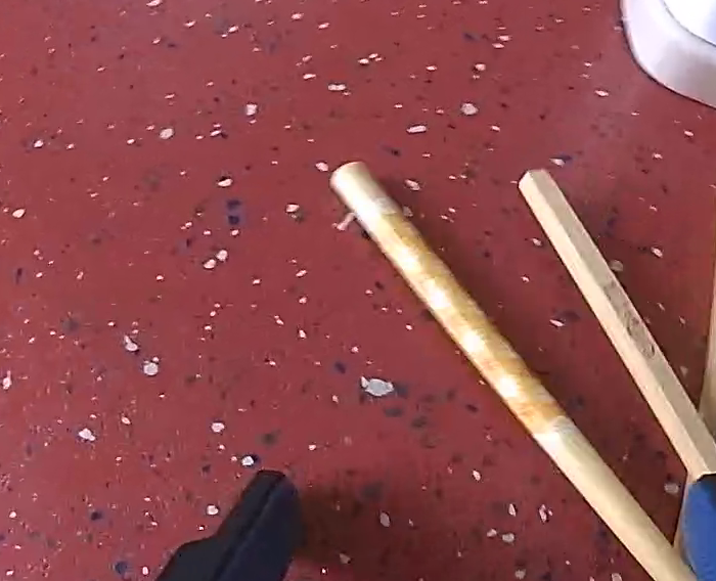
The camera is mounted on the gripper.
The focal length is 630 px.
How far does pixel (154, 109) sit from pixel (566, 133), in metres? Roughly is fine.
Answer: 0.11 meters
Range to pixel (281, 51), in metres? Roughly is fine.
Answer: 0.17 meters
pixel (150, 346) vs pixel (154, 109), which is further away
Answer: Pixel (154, 109)
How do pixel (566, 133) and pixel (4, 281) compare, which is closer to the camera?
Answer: Pixel (4, 281)
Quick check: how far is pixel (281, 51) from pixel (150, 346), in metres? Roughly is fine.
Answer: 0.09 meters
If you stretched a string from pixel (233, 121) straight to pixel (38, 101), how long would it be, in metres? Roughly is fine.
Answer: 0.06 meters
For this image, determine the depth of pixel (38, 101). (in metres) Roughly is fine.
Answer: 0.16 meters
